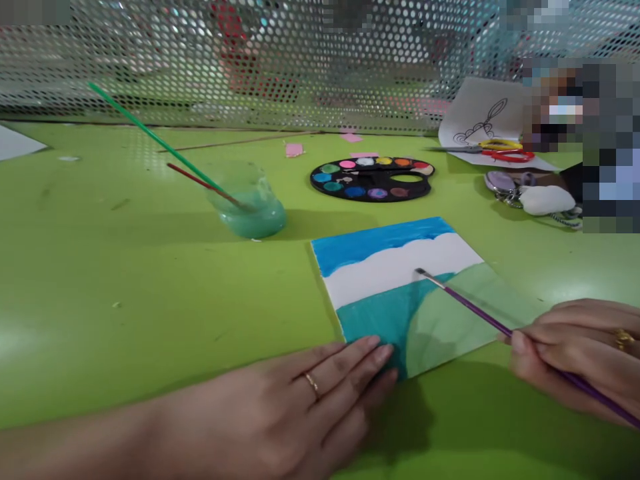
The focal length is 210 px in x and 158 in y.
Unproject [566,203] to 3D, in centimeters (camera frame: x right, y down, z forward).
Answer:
(35.7, -7.0, 23.7)

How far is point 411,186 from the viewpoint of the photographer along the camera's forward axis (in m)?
0.306

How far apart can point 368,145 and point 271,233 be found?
317 millimetres

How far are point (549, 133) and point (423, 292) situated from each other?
517mm

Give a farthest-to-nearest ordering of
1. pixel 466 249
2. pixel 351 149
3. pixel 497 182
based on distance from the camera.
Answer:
pixel 351 149
pixel 497 182
pixel 466 249

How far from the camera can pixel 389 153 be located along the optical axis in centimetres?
38.5

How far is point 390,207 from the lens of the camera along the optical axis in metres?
0.283

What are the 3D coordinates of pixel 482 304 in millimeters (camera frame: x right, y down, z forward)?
(156, 83, 175)

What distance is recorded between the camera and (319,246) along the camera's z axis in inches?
9.51

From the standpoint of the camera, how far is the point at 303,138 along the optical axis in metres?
0.431

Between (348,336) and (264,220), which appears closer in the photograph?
(348,336)

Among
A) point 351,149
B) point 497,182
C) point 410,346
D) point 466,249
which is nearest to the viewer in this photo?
point 410,346

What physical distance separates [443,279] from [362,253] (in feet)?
0.302

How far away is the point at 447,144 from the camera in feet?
1.310

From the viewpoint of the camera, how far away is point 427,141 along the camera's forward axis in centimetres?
41.2

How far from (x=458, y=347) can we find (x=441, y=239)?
0.484 feet

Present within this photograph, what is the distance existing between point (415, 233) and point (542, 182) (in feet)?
1.034

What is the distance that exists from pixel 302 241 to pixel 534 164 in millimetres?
491

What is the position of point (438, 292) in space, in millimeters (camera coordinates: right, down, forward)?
(116, 68, 187)

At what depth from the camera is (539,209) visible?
0.772 ft

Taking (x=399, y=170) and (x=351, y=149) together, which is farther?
(x=351, y=149)

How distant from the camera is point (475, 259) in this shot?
212 mm
